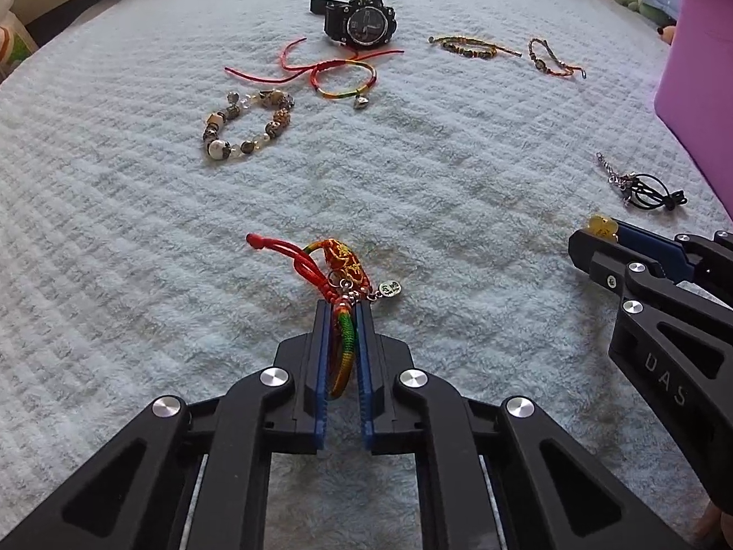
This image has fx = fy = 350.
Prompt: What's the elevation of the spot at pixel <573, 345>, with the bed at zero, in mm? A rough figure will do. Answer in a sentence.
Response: Measured up from the bed, the spot at pixel <573, 345> is at 0 millimetres.

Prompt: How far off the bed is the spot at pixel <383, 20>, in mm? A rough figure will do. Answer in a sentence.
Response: Relative to the bed, the height of the spot at pixel <383, 20> is 17 millimetres.

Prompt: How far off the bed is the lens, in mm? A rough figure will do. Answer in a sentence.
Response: The lens's height over the bed is 127 millimetres.

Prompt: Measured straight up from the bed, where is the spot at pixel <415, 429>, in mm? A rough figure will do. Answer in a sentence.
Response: Relative to the bed, the height of the spot at pixel <415, 429> is 51 millimetres.

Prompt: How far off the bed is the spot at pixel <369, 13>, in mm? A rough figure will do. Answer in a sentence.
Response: Relative to the bed, the height of the spot at pixel <369, 13> is 25 millimetres.

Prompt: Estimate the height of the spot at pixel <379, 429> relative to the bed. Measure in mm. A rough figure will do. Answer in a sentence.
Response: Relative to the bed, the height of the spot at pixel <379, 429> is 52 millimetres.

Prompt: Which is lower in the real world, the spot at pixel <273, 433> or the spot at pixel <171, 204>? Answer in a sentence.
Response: The one that's lower is the spot at pixel <171, 204>.

